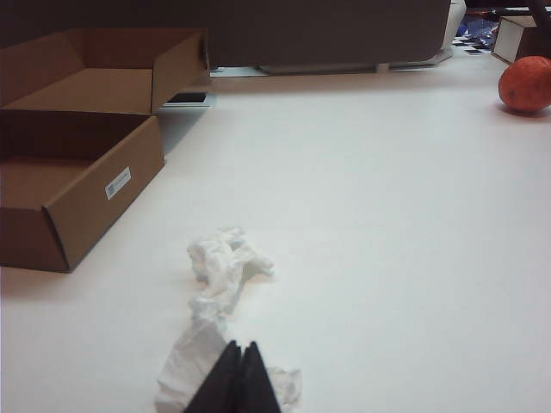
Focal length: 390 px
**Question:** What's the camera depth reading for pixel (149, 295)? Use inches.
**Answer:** 11.4 in.

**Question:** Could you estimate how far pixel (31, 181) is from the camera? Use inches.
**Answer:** 16.9 in.

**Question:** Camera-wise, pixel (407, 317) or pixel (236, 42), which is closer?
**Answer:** Pixel (407, 317).

